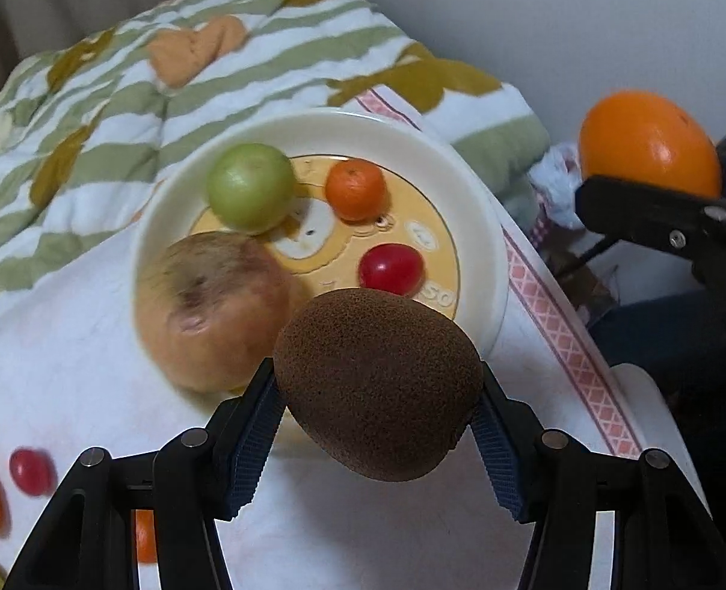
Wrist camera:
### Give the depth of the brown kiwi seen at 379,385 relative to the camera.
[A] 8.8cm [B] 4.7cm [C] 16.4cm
[A] 8.8cm

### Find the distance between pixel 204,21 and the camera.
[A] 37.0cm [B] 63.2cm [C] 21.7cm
[B] 63.2cm

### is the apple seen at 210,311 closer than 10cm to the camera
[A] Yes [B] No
[B] No

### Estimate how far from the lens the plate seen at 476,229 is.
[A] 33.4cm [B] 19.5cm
[B] 19.5cm

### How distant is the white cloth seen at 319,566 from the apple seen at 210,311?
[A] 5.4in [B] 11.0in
[A] 5.4in

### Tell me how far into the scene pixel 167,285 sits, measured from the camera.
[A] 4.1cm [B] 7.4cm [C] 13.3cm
[C] 13.3cm

